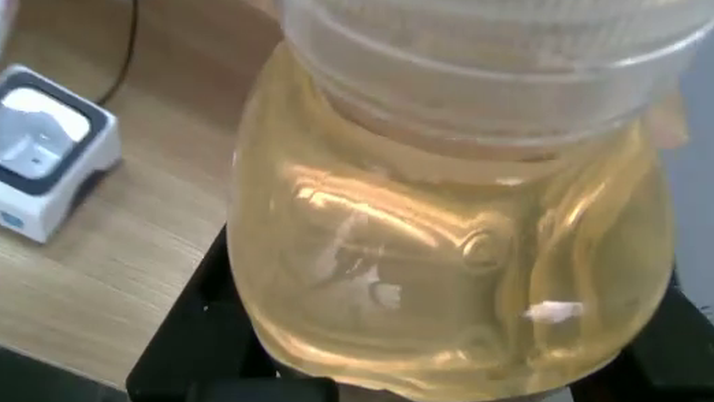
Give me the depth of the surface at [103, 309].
36.0 centimeters

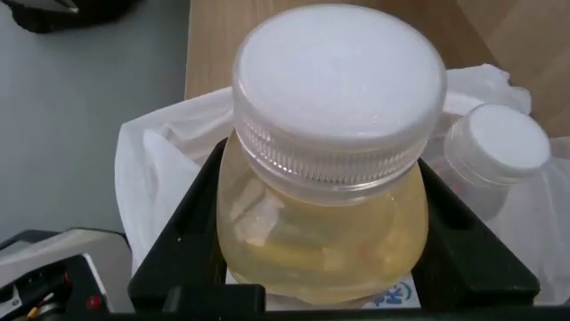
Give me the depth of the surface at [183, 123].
25.9 centimeters

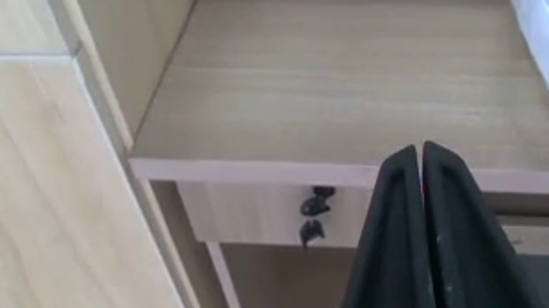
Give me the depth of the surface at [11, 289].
66.2 centimeters

